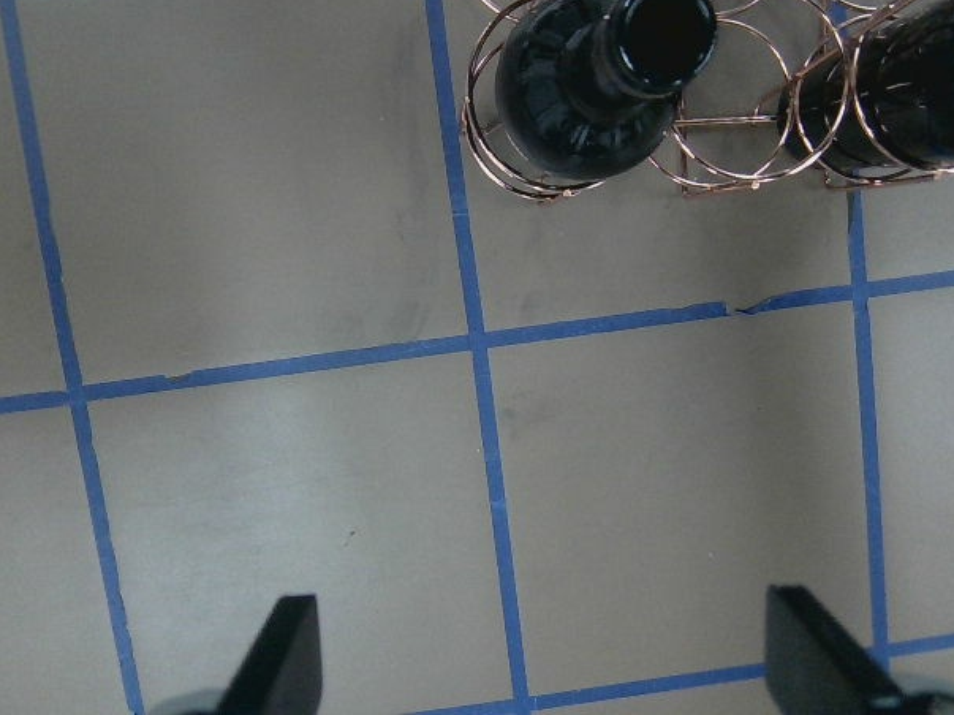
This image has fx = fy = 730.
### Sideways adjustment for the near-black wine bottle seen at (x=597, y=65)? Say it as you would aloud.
right by twenty millimetres

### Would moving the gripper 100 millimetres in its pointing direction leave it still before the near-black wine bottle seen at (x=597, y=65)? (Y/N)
N

